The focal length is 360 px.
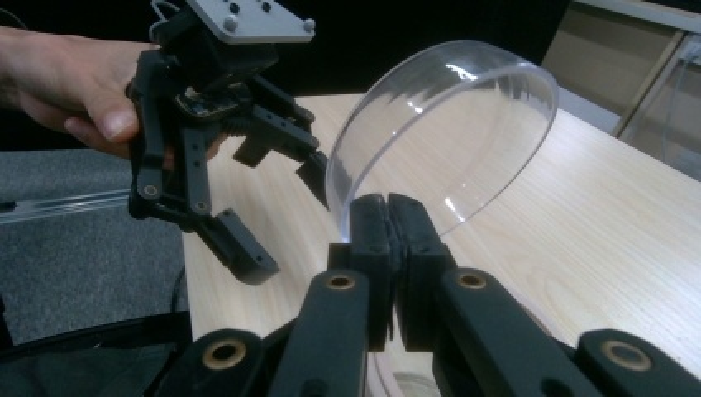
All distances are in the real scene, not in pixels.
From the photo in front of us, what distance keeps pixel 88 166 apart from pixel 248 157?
144.7 centimetres

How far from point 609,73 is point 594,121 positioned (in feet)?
0.71

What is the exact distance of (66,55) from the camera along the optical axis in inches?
7.63

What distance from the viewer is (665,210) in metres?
0.39

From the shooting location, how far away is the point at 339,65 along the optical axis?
998 mm

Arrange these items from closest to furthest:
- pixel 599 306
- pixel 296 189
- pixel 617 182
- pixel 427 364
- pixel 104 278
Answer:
pixel 427 364
pixel 599 306
pixel 296 189
pixel 617 182
pixel 104 278

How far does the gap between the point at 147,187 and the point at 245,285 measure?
0.368 ft

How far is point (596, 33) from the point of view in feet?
5.36

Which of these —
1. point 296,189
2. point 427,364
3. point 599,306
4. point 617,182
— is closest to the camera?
point 427,364

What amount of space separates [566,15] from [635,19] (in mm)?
313

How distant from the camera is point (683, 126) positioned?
1.42m

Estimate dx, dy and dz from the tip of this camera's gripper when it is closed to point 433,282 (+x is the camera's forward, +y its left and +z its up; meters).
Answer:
(-0.040, -0.008, -0.010)

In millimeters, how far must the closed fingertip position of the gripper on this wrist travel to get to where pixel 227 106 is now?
128

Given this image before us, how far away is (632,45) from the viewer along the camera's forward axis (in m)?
1.52

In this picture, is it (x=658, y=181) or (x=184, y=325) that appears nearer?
(x=184, y=325)

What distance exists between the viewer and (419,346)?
0.251 ft

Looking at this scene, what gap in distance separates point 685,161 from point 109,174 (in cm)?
224.2

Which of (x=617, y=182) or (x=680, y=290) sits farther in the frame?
(x=617, y=182)

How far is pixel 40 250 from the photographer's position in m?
1.03

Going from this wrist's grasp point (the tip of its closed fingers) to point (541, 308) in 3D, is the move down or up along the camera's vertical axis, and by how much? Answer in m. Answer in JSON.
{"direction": "down", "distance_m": 0.074}

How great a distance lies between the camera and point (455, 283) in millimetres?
66

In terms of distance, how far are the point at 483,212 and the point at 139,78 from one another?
0.30 m

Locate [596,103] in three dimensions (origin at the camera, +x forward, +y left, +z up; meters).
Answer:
(1.694, -1.169, 0.452)

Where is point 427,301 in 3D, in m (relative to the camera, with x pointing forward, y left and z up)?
(0.074, -0.016, -0.021)

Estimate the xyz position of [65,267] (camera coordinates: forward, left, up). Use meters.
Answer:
(0.993, 0.793, -0.191)

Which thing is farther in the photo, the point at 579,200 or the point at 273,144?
the point at 579,200

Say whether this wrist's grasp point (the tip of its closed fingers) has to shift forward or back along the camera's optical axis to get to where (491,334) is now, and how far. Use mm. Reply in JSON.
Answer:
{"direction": "back", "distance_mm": 59}
